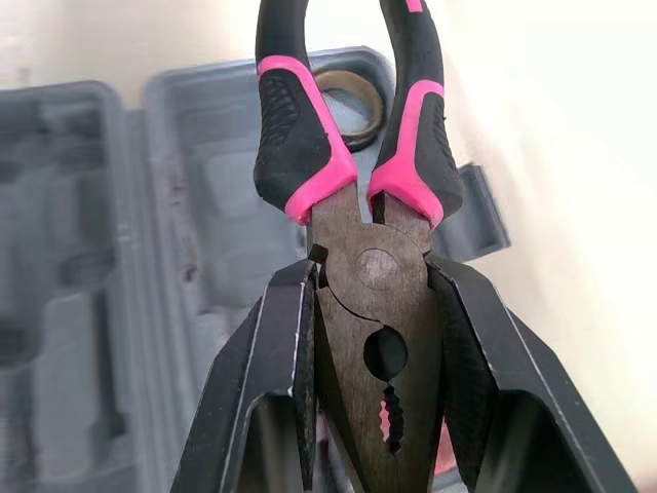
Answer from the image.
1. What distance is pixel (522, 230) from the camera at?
19.7 cm
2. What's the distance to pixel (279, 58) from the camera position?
9.8 cm
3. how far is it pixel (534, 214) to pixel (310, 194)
15.6 cm
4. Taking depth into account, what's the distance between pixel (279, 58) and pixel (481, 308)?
7.4 cm
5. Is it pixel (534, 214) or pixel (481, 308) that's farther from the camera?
Pixel (534, 214)
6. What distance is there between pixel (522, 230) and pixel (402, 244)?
13.6 cm
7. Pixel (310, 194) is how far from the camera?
8.7 cm
